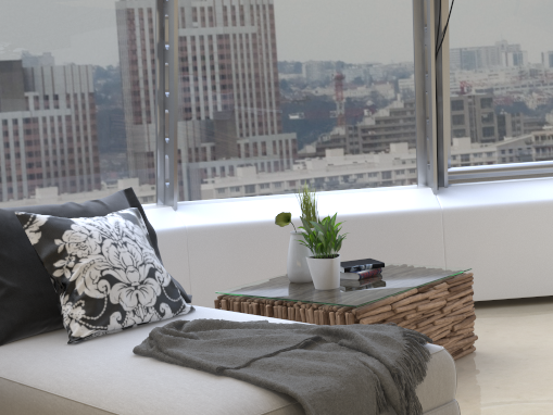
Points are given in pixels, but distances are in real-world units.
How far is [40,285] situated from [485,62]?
3.30 m

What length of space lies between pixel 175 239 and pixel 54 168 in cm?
85

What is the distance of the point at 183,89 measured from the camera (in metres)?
6.04

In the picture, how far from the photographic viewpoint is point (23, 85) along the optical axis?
556cm

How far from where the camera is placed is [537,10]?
5.88m

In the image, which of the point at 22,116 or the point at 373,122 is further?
the point at 373,122

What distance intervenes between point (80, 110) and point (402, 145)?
2035mm

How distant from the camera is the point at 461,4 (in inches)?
231

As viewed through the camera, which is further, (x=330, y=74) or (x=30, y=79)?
(x=330, y=74)

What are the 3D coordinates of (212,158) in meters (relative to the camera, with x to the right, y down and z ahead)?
(-0.41, -0.32, 6.22)

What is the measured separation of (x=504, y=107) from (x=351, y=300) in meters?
2.39

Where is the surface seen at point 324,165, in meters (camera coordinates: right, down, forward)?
(0.31, -0.27, 6.24)

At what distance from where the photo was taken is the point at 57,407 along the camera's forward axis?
3.17 meters

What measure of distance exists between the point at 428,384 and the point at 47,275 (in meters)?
1.62

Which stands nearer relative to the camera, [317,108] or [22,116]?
[22,116]

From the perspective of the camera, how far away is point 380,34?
5.93m

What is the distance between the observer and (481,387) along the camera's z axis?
169 inches

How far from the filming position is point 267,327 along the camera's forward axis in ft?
11.6

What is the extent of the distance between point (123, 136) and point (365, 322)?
244 centimetres

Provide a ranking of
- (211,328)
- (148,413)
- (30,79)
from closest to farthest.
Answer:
(148,413) < (211,328) < (30,79)

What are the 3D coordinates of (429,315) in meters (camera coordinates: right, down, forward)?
(0.72, 0.51, 4.57)

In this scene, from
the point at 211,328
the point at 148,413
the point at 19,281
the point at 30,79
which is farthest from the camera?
the point at 30,79

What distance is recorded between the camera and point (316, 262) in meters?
4.58
